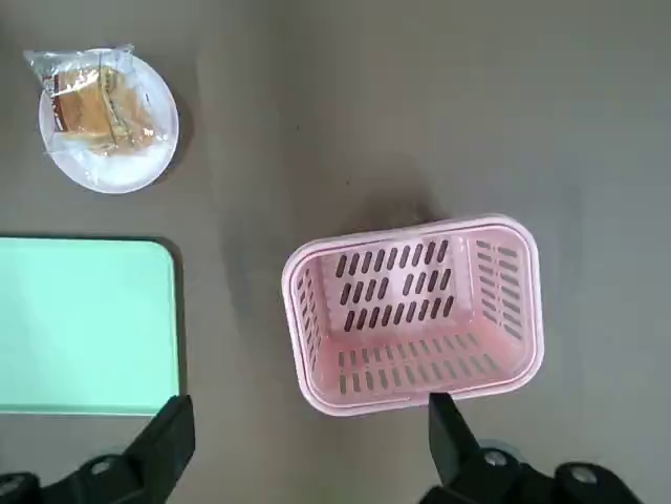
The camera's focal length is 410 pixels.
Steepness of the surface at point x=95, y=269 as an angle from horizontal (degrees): 0
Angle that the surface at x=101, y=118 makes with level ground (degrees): 18
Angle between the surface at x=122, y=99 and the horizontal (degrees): 86
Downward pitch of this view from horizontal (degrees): 81
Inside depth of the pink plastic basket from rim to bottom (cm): 14.8
